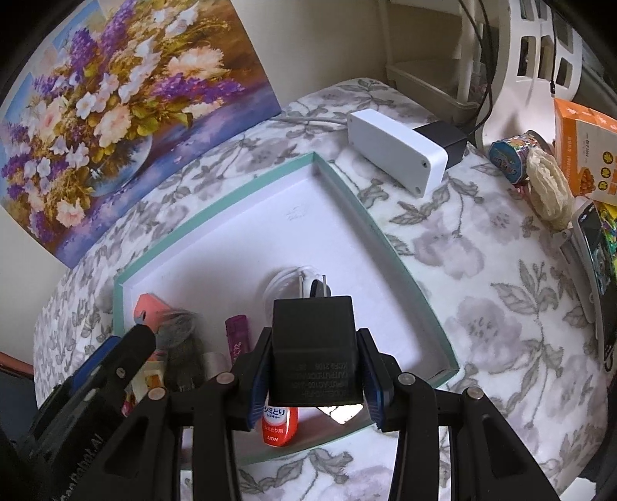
[request] Robot gripper fingers open to 0.7 in: is the black plug adapter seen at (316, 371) too wide to fit between them?
(A) No
(B) Yes
[reply] (B)
[request] The purple tube is where the black plug adapter needs to go. Does it have to move closer to the camera or farther from the camera?
(A) closer
(B) farther
[reply] (B)
